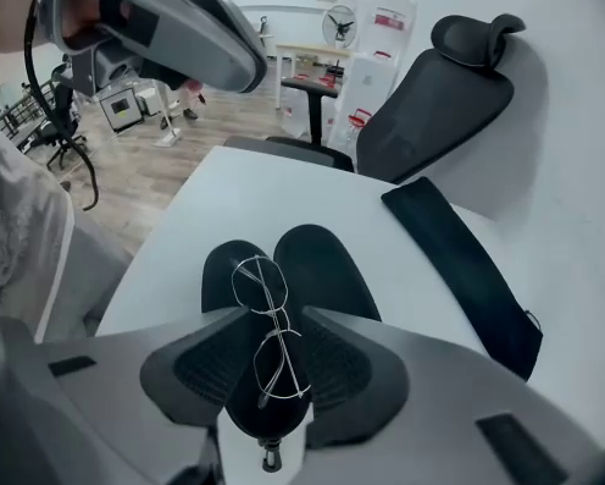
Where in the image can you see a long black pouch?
(466,266)

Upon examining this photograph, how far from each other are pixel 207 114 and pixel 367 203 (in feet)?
7.383

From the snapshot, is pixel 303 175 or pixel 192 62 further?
pixel 303 175

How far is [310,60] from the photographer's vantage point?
10.553 feet

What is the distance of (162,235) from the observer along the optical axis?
17.9 cm

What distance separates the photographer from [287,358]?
141 millimetres

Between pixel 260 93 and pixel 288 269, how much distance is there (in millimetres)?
2877

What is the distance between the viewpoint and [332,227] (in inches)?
9.07

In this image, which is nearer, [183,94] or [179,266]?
[179,266]

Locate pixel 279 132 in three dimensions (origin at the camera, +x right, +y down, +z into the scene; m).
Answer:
(-0.202, -1.070, 1.597)

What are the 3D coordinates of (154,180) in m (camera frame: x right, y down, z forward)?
(-1.113, -0.451, 1.073)

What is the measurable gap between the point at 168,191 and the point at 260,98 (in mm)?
1846

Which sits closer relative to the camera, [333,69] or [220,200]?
[220,200]

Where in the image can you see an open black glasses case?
(320, 262)

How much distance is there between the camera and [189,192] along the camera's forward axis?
8.42 inches

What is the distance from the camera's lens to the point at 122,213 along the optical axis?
0.899 metres

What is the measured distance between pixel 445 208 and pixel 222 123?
6.650 ft

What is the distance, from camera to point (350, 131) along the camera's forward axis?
0.971 m

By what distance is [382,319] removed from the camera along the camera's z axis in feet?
0.620
